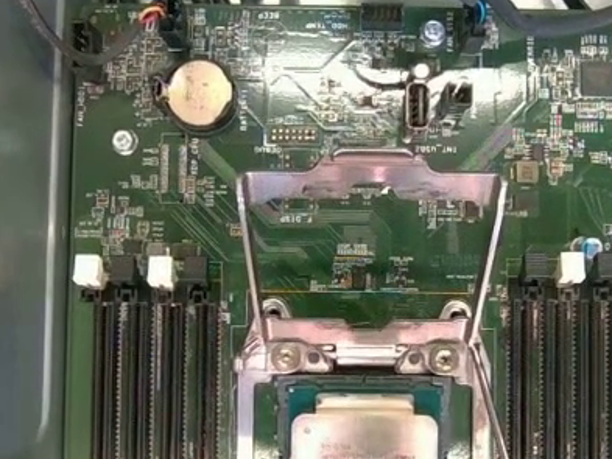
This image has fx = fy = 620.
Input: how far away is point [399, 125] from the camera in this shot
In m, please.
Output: Roughly 0.190 m
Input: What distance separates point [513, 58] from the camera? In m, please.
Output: Roughly 0.190 m
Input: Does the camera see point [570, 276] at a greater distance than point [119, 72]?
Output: No
